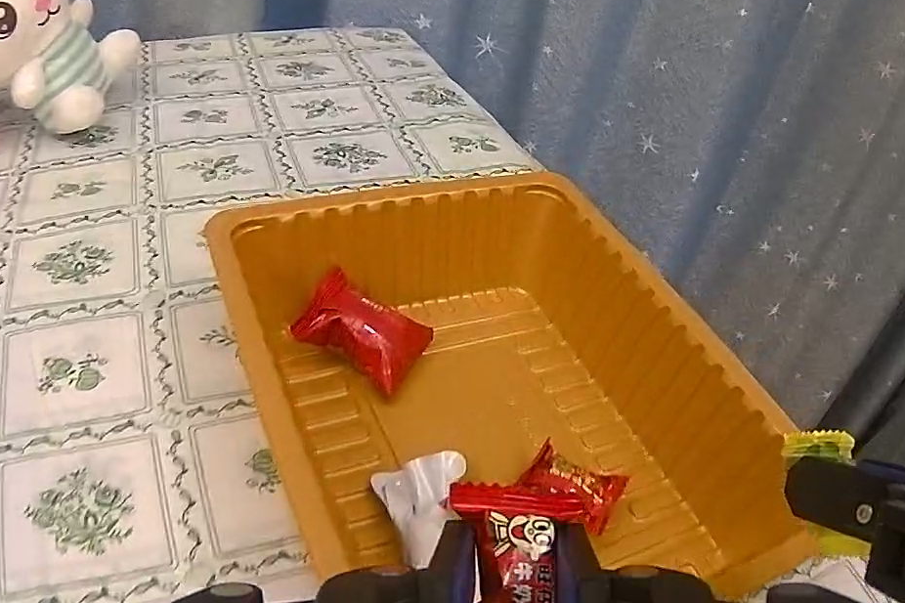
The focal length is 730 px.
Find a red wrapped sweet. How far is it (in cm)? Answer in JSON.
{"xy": [363, 329], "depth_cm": 35.2}
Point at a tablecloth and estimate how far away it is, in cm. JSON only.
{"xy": [81, 292], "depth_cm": 36.1}
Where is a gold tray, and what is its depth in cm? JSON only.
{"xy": [736, 369], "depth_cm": 33.4}
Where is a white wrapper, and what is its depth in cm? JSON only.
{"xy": [422, 501], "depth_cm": 29.7}
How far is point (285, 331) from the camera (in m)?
0.374
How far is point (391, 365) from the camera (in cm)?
35.4
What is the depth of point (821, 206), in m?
1.126
